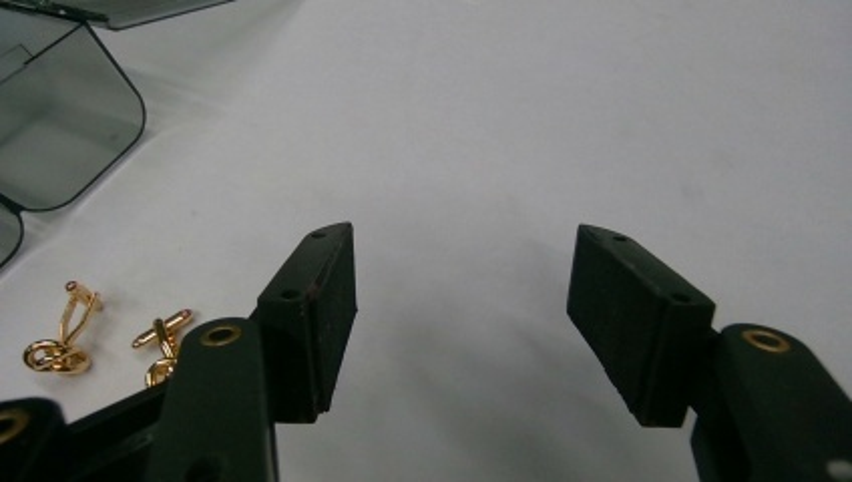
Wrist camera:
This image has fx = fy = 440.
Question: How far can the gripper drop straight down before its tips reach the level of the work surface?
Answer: ~1.9 cm.

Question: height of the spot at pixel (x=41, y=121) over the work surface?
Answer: ~0.0 cm.

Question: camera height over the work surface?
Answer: ~11.7 cm.

